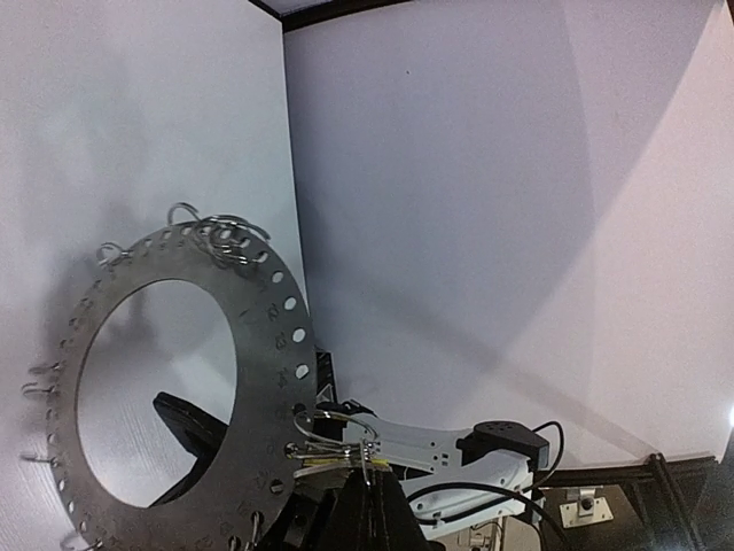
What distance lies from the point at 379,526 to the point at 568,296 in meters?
0.70

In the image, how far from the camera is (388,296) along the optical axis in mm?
771

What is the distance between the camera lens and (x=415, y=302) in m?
0.76

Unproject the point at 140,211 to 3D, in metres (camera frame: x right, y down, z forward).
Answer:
(-0.246, -0.074, 0.395)

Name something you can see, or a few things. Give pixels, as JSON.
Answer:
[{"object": "keyring", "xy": [266, 378]}]

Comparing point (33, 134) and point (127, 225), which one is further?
point (127, 225)

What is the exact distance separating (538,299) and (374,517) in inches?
27.13

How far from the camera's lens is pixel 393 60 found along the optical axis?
26.71 inches

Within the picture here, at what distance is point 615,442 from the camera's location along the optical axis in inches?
26.15

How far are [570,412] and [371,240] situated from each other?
539mm

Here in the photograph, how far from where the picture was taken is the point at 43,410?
0.26 meters

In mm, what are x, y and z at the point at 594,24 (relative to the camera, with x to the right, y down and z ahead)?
(442, -471, 538)

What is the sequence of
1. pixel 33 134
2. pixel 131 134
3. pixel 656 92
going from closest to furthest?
1. pixel 33 134
2. pixel 131 134
3. pixel 656 92

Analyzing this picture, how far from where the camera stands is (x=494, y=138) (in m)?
0.65

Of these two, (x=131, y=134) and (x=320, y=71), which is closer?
(x=131, y=134)

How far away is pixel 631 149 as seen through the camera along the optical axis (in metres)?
0.56

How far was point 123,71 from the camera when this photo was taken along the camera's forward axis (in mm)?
354

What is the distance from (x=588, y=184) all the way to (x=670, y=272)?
236 mm
